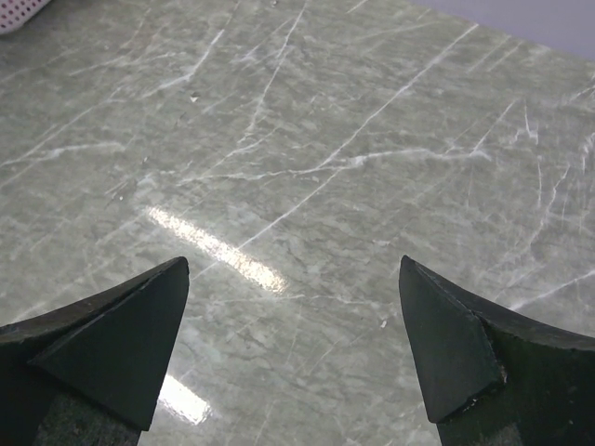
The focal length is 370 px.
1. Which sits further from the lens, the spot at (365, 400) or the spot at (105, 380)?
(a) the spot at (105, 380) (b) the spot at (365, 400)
(b) the spot at (365, 400)
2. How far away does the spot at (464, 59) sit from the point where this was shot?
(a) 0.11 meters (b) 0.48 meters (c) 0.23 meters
(b) 0.48 meters
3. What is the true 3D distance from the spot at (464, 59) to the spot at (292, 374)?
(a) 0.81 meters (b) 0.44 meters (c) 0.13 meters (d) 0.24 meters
(b) 0.44 meters
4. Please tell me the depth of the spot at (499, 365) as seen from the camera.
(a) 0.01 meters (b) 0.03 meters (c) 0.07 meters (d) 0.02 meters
(c) 0.07 meters
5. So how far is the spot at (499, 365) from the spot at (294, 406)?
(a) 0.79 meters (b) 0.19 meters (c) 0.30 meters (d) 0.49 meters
(c) 0.30 meters
